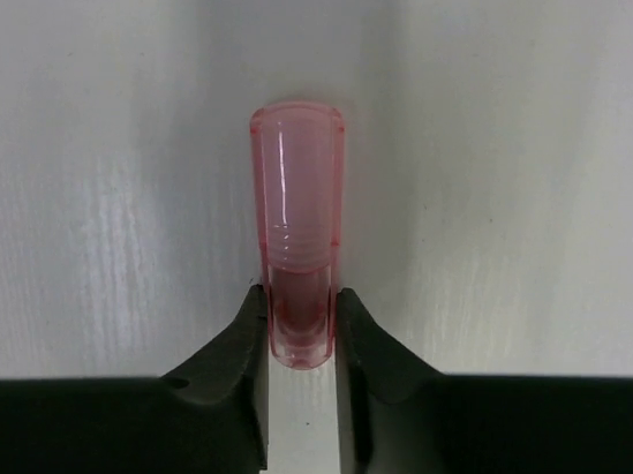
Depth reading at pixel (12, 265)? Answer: 14.4 cm
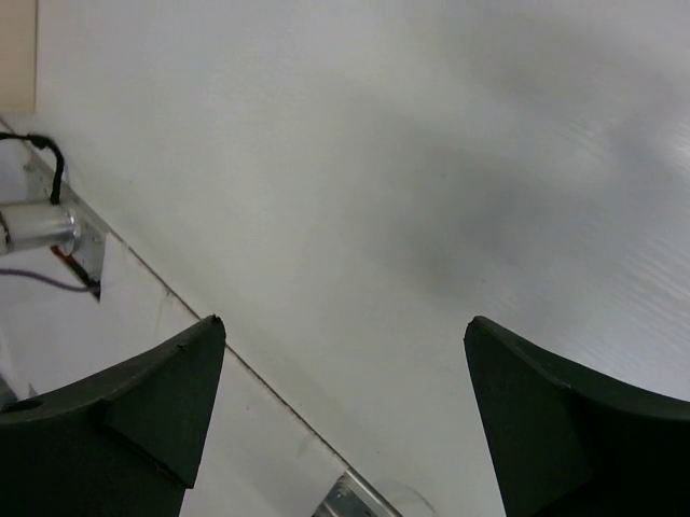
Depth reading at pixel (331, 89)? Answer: 31.5 cm
